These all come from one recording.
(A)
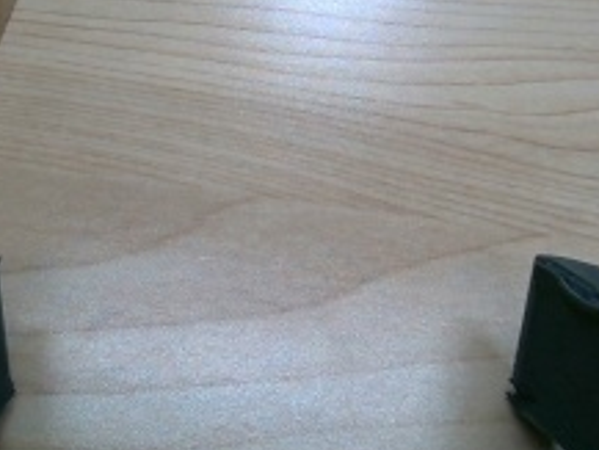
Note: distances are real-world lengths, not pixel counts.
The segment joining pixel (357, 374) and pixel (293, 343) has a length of 1.2 cm.
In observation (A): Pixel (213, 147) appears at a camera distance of 12.1 cm.
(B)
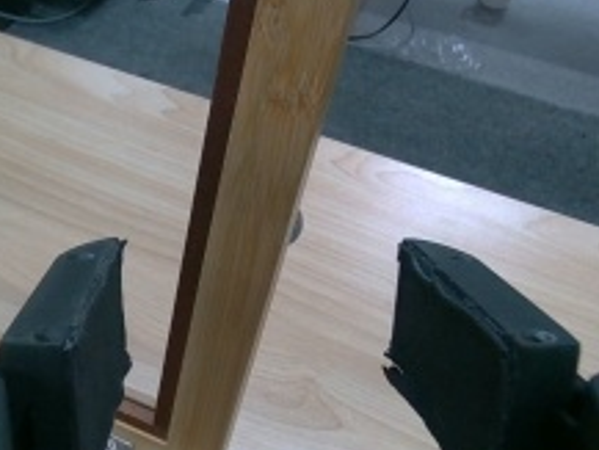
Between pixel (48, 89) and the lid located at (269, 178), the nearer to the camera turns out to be the lid located at (269, 178).
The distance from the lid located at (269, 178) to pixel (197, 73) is 141.4 cm.
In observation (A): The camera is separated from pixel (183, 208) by 11.3 cm.
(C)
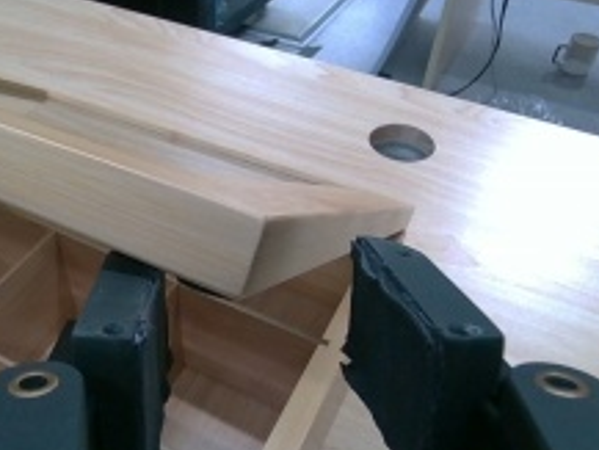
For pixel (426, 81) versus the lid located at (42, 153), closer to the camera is the lid located at (42, 153).
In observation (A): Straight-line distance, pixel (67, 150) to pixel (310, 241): 5.2 cm.
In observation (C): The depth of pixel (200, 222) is 7.4 cm.
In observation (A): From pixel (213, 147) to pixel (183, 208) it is 1.6 cm.
